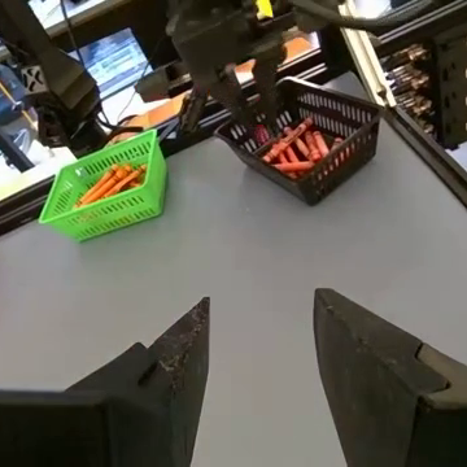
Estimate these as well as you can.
[request] If you cut the picture in two and binned the half without the green basket located at x=127, y=208, which half, right or left, did you bin?
[reply] right
[request] If the two vertical halves of the frame changed places, would the part of the black basket located at x=344, y=116 be found to the right of the centre line?
[reply] no
